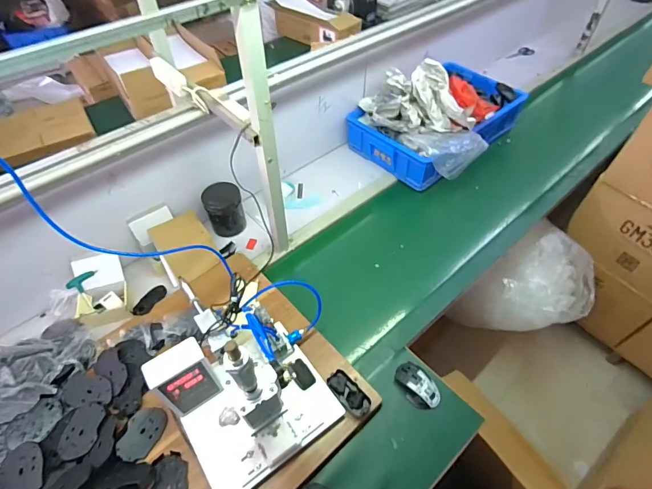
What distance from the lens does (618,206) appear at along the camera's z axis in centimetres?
133.6

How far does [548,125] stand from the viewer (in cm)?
217.5

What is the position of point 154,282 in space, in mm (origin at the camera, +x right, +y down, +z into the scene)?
(-504, 111, 1110)

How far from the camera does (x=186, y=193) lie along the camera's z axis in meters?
1.159

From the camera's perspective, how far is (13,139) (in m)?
1.470

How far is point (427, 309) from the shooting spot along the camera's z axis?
3.454 ft

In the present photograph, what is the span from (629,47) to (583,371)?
1687mm

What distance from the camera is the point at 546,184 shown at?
1.365 m

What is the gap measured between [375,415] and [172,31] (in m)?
1.944

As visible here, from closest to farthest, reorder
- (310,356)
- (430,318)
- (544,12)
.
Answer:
(310,356) < (430,318) < (544,12)

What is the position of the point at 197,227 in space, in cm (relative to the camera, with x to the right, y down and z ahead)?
(-39.5, -5.2, 116.4)

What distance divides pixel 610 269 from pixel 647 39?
4.539ft

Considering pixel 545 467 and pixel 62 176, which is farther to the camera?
pixel 545 467

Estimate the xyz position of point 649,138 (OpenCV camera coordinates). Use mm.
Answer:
(989, -325, 1157)

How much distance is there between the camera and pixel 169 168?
3.551 feet

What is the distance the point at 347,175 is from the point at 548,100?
152.2 centimetres

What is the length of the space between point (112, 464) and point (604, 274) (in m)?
1.734

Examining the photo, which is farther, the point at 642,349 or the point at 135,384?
the point at 642,349

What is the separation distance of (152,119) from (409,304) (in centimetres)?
87.0

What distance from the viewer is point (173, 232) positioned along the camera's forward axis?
3.785ft

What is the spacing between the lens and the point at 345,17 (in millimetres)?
1985

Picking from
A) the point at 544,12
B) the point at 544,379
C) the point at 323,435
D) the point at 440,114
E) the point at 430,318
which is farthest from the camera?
the point at 544,12

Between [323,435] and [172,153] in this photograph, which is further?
[172,153]
